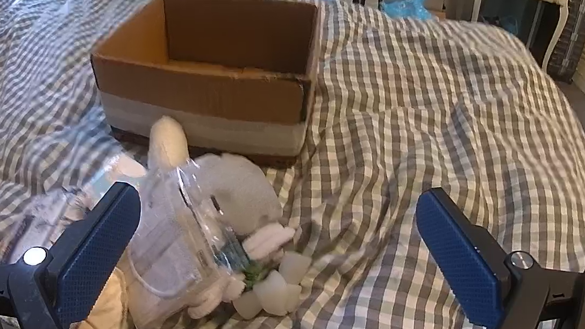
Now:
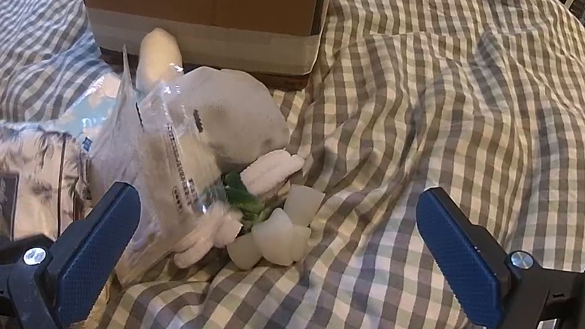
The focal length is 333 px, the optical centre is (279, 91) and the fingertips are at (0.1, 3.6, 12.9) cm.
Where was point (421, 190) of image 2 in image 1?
[394, 251]
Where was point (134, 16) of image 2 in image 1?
[144, 104]
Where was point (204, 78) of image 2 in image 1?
[210, 165]
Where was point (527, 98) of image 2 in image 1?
[494, 162]
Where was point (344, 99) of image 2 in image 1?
[328, 176]
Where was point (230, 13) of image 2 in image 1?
[230, 106]
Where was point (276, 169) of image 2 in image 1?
[271, 239]
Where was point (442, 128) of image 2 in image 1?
[412, 198]
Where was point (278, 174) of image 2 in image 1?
[273, 243]
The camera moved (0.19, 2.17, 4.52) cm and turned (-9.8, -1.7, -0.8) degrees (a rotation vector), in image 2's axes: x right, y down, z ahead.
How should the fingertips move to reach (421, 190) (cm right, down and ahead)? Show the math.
Same point in image 1: (394, 251)
Lens distortion: too large to triangulate
Depth ≈ 19.4 cm
Right of the camera ≈ 9.2 cm
Down from the camera ≈ 6.4 cm
From the fingertips = (right, down, depth) − fingertips = (9.2, 6.4, 19.4) − (0.1, 3.6, 12.9) = (9.1, 2.8, 6.5) cm
Between the fingers? no
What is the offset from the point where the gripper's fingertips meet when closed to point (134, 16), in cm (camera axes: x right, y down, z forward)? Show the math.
Same point in image 1: (144, 104)
Lens distortion: too large to triangulate
Depth ≈ 25.0 cm
Right of the camera ≈ -11.9 cm
Down from the camera ≈ -6.1 cm
From the fingertips = (right, down, depth) − fingertips = (-11.9, -6.1, 25.0) − (0.1, 3.6, 12.9) = (-12.0, -9.7, 12.1) cm
Between the fingers? no
